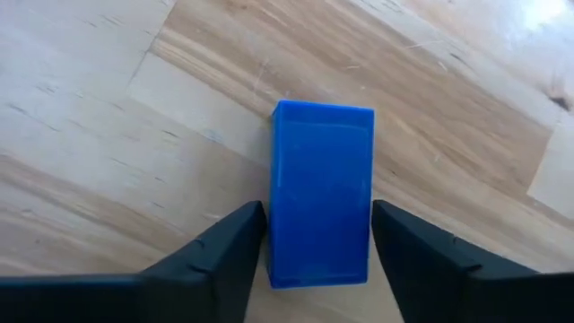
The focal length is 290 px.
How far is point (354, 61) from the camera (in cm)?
10.6
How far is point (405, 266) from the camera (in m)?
0.081
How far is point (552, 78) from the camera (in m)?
0.123
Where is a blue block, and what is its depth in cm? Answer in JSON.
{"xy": [321, 167], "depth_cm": 8.8}
